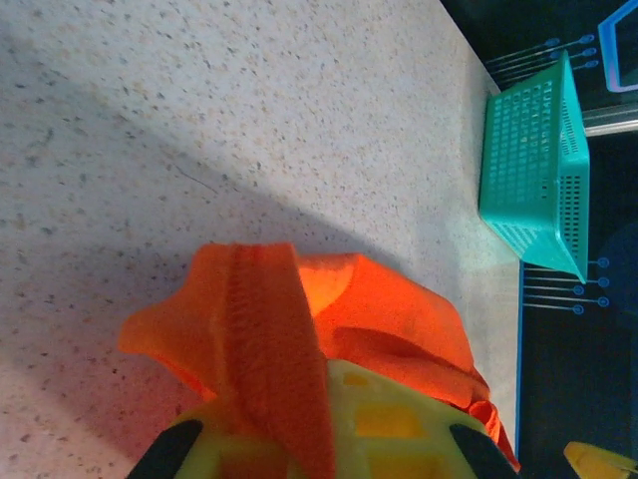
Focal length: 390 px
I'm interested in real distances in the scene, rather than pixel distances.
the point at (228, 129) to the point at (338, 389) straight line - 0.179 metres
the point at (150, 193) vs the point at (228, 129) farther - the point at (228, 129)
deeper of the point at (97, 240) and the point at (359, 248) - the point at (359, 248)
the point at (445, 240)–the point at (97, 240) distance - 0.382 metres
camera-to-point at (552, 155) distance - 0.475 metres
estimated depth of the point at (338, 389) - 0.074 metres
